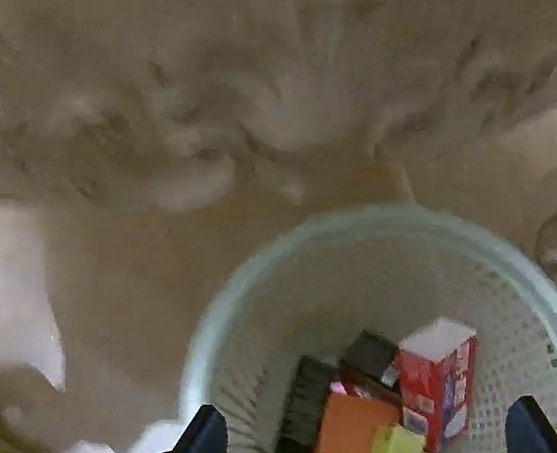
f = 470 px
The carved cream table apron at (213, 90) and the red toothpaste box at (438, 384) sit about 26.0 centimetres from each other.
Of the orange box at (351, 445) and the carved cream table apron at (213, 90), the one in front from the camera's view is the carved cream table apron.
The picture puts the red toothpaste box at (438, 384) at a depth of 31.3 centimetres.
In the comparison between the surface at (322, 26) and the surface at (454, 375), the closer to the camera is the surface at (322, 26).
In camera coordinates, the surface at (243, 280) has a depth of 25.4 centimetres.
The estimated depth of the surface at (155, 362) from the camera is 45.9 centimetres.
